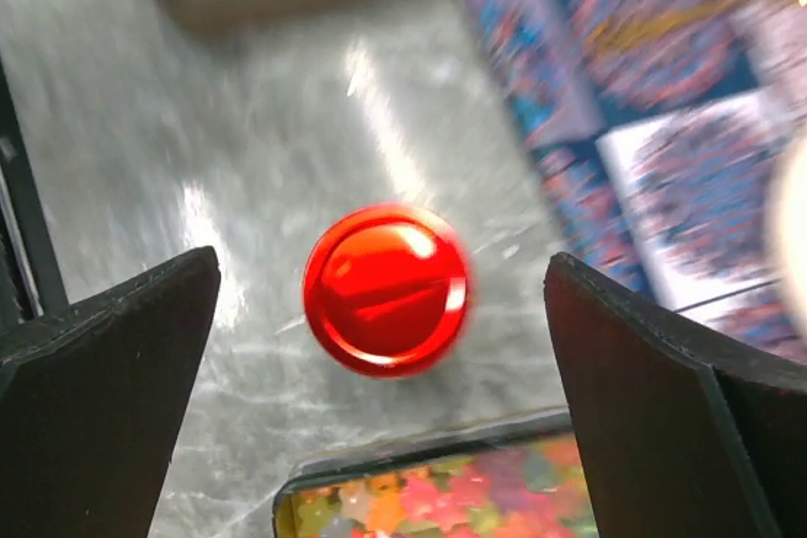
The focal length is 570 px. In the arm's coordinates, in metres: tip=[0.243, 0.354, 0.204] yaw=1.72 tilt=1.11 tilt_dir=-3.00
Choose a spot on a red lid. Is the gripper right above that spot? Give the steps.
Red lid: pixel (384, 282)
Going straight down, the gripper lands at: (382, 283)
Gap right in the image ≈ 0.001 m
Gap up in the image ≈ 0.000 m
Image right, in the arm's axes = (cos(yaw), sin(yaw)) = (cos(1.72), sin(1.72)) = (-0.149, 0.989)
Image up, in the arm's axes = (-sin(yaw), cos(yaw)) = (-0.989, -0.149)
Move = gap right · image right + gap up · image up = 0.001 · (-0.149, 0.989) + 0.000 · (-0.989, -0.149) = (0.000, 0.001) m
Goal = tip + move = (0.243, 0.354) + (0.000, 0.001) = (0.243, 0.355) m
Length of the move = √(0.000² + 0.001²) = 0.001 m
Lined up (within 0.02 m)? 0.001 < 0.02, so yes
